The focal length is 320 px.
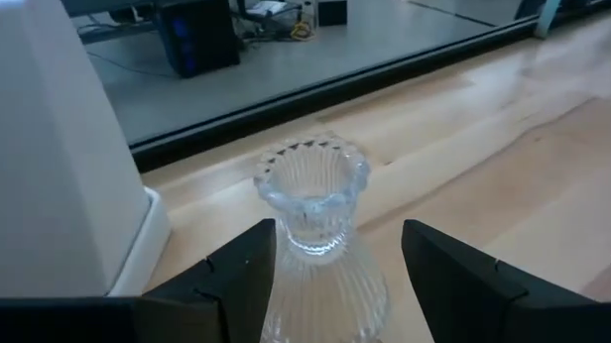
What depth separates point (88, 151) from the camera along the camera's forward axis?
0.145 meters

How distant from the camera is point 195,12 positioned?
85.50 inches

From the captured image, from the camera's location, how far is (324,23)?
9.970 feet

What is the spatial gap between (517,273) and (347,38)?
3009 mm

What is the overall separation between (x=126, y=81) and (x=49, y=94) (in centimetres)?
265.5

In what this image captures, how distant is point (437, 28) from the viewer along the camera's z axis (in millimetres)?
2875

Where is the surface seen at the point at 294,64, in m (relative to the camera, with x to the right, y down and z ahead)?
(-0.085, -0.812, 2.461)

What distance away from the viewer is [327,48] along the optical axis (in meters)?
2.672

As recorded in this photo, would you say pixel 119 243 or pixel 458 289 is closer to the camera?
pixel 458 289

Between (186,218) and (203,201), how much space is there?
19 mm

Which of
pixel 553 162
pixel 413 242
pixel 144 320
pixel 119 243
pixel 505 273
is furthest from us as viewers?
pixel 553 162

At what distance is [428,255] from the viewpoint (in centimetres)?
8.6

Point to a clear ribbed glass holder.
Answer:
(313,247)

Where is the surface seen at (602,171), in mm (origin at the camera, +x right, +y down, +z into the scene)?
(242, 0, 254)

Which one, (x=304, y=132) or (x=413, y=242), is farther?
(x=304, y=132)

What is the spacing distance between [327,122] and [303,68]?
7.241 ft

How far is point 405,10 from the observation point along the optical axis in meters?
3.249

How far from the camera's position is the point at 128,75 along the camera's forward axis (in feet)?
8.064
